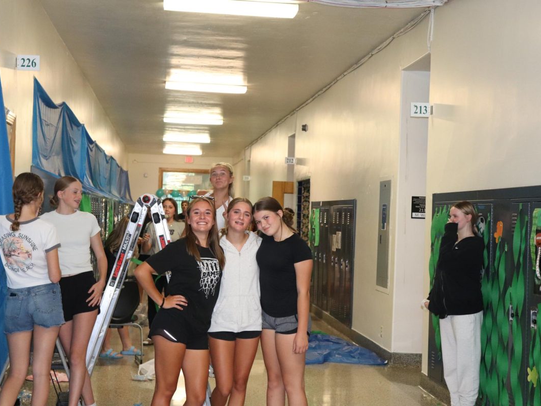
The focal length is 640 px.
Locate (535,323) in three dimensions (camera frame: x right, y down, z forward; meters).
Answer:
(1.59, 0.72, 3.84)

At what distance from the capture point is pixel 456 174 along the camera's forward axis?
5.10 m

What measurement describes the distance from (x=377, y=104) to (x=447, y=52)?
1890mm

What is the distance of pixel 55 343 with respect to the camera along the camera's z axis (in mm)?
3865

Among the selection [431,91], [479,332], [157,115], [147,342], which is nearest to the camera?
[479,332]

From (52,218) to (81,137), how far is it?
14.6ft

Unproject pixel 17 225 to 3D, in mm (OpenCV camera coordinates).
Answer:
(-1351, 121, 3400)

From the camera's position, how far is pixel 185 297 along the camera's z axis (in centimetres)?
330

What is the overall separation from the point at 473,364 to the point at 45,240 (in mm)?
2934

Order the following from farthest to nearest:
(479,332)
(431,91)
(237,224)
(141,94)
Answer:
(141,94) → (431,91) → (479,332) → (237,224)

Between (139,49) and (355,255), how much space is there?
366 cm

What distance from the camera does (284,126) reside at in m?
13.0

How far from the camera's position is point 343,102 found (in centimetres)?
870

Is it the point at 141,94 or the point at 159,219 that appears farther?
the point at 141,94

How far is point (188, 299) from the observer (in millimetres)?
3303

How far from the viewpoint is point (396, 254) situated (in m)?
6.58

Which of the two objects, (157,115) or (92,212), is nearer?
(92,212)

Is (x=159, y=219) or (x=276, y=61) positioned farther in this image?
(x=276, y=61)

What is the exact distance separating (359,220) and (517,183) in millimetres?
3787

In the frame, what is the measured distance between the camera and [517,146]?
13.7ft

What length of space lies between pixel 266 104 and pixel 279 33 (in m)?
4.51

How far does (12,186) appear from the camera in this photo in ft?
11.6

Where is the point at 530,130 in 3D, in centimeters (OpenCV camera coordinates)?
(163, -46, 402)
